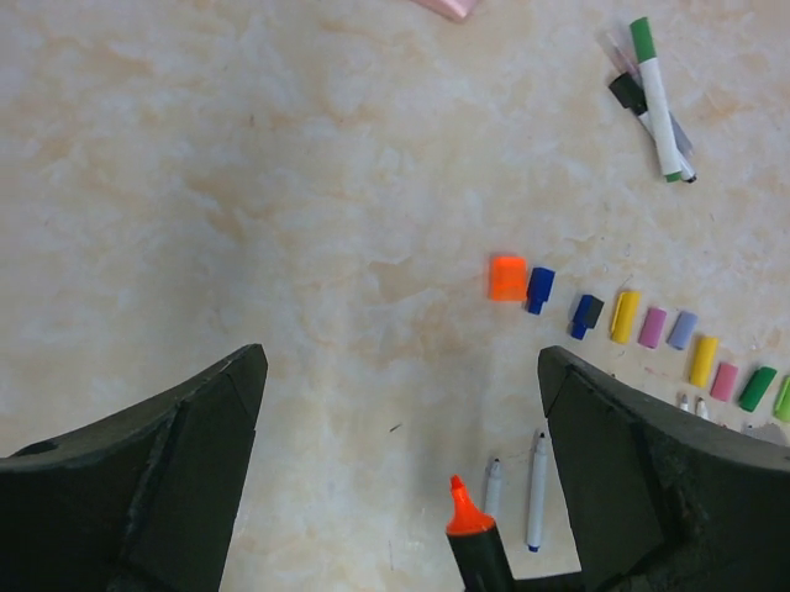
How far sideways must you move the gripper to be aligned with the small green cap at pixel (640,27) (m)?
right by 0.173
how much further does the gripper need to advance to be level with the pen at pixel (538,461)
Measure in m. Number only.
0.053
Relative to the hand, does the pen at pixel (538,461) fall on the left or right?
right
